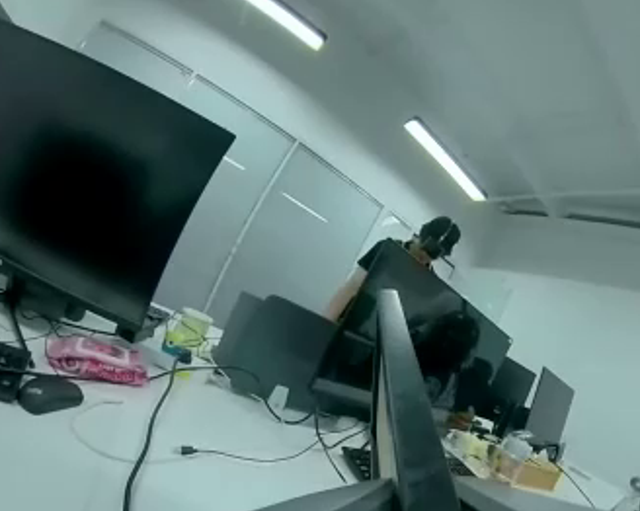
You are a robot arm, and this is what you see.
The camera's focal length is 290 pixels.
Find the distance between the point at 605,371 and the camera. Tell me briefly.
1.75 m from the camera.

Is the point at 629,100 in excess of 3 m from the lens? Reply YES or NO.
NO

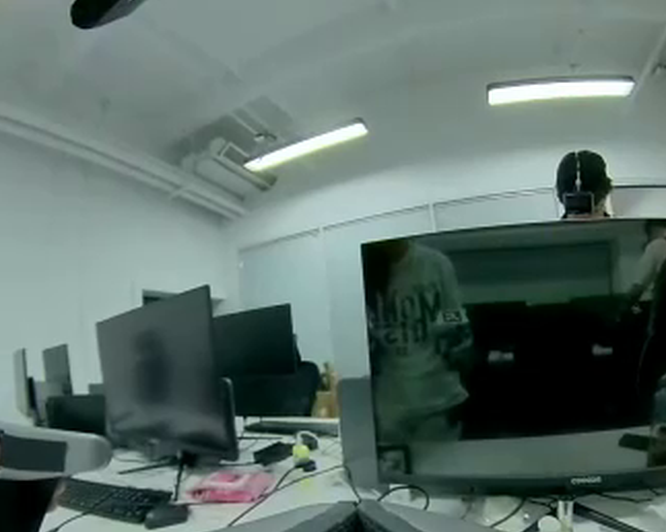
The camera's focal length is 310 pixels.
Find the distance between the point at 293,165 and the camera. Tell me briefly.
3.99 m from the camera.

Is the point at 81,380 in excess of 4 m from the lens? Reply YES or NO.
NO

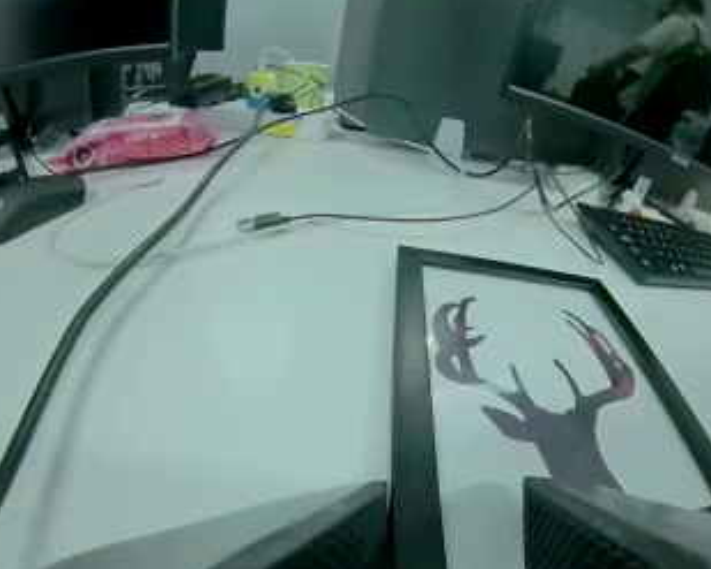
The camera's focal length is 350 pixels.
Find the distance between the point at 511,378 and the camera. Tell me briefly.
0.14 m from the camera.

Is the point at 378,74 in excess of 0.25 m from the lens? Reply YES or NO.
YES

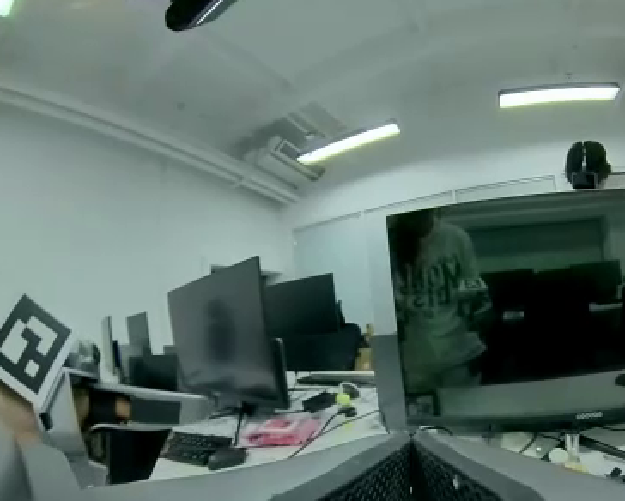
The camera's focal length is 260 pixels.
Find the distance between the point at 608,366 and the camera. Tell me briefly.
0.18 m from the camera.

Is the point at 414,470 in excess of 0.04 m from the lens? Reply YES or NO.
YES

